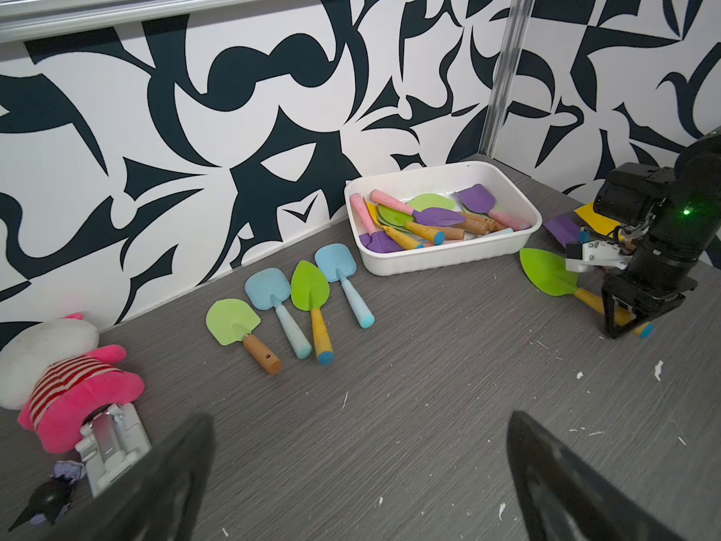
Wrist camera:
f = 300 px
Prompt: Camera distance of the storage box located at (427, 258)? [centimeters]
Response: 54.0 cm.

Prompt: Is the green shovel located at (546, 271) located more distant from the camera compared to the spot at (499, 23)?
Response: No.

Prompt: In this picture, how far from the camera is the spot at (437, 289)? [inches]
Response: 21.8 in.

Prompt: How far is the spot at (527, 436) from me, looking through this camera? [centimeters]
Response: 8.6 cm.

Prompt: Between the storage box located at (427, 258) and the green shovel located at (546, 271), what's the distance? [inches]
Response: 8.9 in.

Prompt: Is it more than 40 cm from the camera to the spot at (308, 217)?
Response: Yes.

